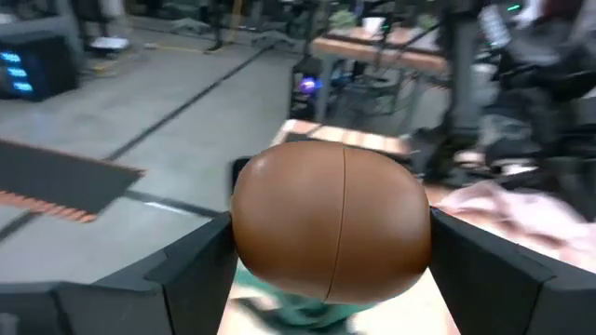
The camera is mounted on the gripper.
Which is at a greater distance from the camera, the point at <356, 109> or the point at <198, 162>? The point at <356, 109>.
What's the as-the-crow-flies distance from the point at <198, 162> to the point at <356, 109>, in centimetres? About 164 cm.
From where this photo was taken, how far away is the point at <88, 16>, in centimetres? About 346 cm.
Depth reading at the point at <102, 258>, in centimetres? About 135 cm.
